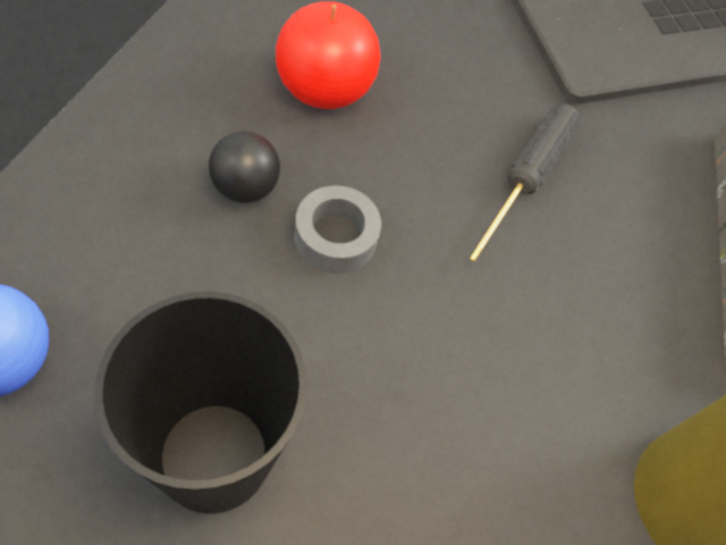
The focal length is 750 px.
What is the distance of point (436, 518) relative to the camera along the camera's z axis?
38.5 centimetres

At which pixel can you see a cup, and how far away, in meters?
(202,396), 0.383 meters

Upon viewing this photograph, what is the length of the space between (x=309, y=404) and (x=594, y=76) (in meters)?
0.321

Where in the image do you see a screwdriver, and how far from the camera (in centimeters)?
(538, 158), 48.4 centimeters

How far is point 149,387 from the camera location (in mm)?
340

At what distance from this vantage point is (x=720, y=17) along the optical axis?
59.1cm

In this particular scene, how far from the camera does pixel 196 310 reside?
12.57 inches

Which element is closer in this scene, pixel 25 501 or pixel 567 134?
pixel 25 501

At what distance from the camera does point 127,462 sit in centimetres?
27.6

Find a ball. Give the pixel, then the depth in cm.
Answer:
(244,167), 42.9 cm

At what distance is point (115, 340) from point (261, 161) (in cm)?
16.7

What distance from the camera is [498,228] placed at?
479 millimetres

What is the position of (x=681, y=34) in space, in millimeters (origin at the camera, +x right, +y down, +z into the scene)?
(245, -183, 576)

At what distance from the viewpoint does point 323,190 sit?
1.485 feet

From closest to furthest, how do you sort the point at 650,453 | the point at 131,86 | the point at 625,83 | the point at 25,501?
the point at 25,501 → the point at 650,453 → the point at 131,86 → the point at 625,83

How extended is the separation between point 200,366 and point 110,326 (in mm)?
84

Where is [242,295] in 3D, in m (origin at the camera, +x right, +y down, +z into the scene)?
(-0.070, 0.013, 0.432)

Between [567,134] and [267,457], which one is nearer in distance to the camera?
[267,457]

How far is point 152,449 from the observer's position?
1.177 ft

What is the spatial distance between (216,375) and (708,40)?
460 mm
